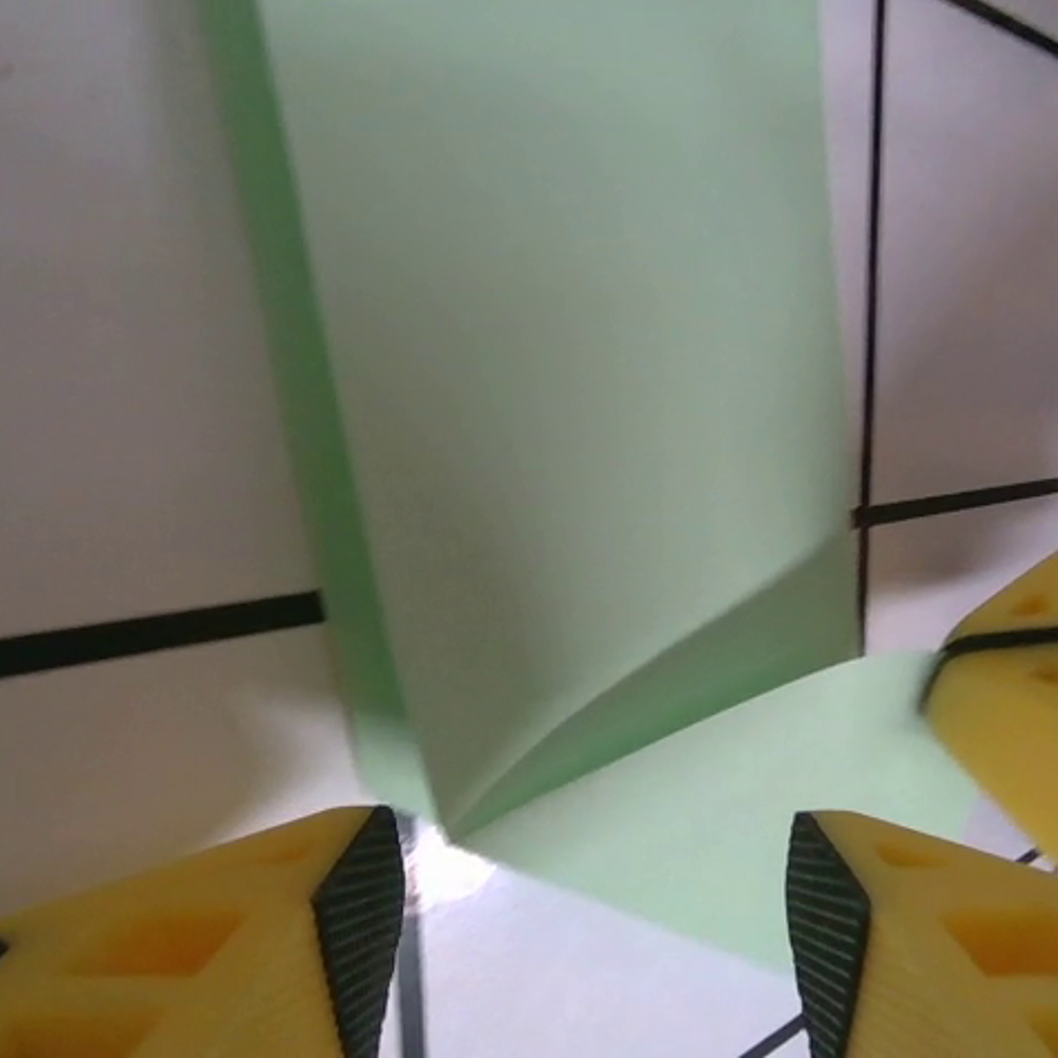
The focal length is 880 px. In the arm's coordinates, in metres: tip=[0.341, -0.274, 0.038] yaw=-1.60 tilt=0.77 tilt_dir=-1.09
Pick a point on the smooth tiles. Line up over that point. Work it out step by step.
Smooth tiles: pixel (74, 324)
Going straight down, the gripper lands at: (448, 768)
Gap right in the picture ≈ -0.041 m
Gap up in the picture ≈ 0.055 m
Picture right, in the arm's axes = (cos(yaw), sin(yaw)) = (cos(-1.60), sin(-1.60)) = (-0.029, -1.000)
Picture up, in the arm's axes = (-sin(yaw), cos(yaw)) = (1.000, -0.029)
Move = gap right × picture right + gap up × picture up = -0.041 × (-0.029, -1.000) + 0.055 × (1.000, -0.029) = (0.056, 0.039) m
Goal = tip + move = (0.341, -0.274) + (0.056, 0.039) = (0.397, -0.235) m
Distance to move = √(0.056² + 0.039²) = 0.068 m
Lined up to begin with (within 0.02 m)? 0.068 ≥ 0.02, so no
